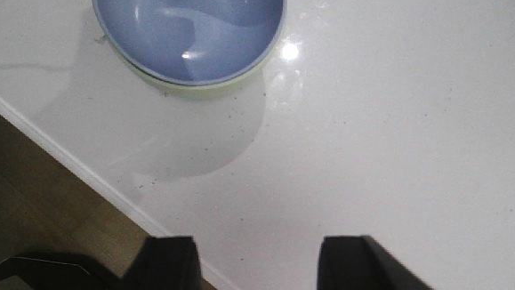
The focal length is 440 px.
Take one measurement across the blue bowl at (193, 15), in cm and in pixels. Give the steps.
Physical size ≈ 13.0 cm
Edge pixels: (97, 17), (282, 17)
Size in pixels = 282 − 97 = 185 px
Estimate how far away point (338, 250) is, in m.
0.104
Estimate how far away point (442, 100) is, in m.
0.377
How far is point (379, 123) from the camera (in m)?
0.366
